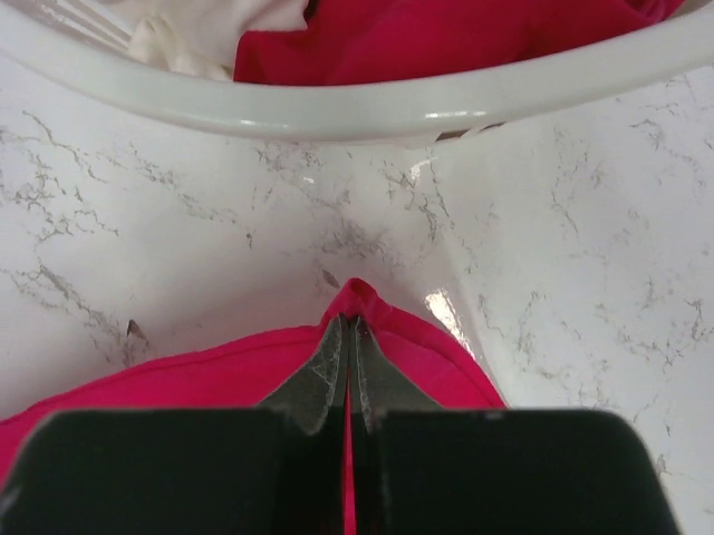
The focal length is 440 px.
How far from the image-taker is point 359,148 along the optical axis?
0.262 meters

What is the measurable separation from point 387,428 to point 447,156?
243 mm

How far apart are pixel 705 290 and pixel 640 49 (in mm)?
219

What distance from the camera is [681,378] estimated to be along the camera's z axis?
0.257 meters

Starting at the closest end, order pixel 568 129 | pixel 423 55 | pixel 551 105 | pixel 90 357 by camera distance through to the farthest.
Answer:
pixel 551 105, pixel 423 55, pixel 568 129, pixel 90 357

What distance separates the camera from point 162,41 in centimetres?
18.2

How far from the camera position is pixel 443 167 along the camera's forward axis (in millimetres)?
260

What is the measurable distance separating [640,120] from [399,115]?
223mm

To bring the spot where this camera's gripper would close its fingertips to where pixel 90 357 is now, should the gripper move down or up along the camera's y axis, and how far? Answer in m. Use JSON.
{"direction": "down", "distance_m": 0.036}

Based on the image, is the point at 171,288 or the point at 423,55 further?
the point at 171,288

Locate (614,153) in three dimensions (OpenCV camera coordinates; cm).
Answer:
(15.2, -6.8, 25.4)

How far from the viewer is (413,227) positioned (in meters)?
0.262

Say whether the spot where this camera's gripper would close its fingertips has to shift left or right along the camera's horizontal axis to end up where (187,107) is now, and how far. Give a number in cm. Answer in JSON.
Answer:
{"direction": "left", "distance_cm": 3.9}

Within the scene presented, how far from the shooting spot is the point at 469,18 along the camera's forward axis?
0.123 meters

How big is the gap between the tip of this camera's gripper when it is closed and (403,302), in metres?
0.119

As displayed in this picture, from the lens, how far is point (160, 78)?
0.349ft

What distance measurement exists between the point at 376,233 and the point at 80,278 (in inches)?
7.47

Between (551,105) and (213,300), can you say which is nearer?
(551,105)

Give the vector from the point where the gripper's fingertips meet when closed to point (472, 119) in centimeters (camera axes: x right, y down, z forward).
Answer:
(3.0, -5.6, -4.7)

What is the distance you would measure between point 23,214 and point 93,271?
5.8 centimetres

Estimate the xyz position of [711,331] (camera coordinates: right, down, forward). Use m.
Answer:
(0.210, 0.037, 0.255)

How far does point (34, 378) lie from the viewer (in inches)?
11.01

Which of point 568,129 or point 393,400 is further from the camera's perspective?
point 568,129

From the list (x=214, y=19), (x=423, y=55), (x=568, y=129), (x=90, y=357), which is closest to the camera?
(x=423, y=55)

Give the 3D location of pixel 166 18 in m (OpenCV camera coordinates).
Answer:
(-0.077, -0.103, 0.177)

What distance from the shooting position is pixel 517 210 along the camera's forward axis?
258 millimetres

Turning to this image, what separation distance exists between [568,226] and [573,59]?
6.94 inches
